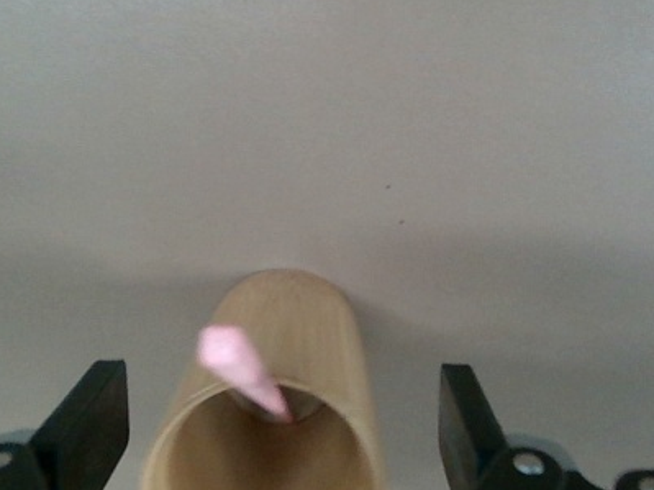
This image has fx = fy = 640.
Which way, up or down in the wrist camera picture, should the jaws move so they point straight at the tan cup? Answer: down
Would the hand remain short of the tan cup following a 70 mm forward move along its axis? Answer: yes
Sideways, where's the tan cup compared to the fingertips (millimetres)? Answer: left: 29 mm
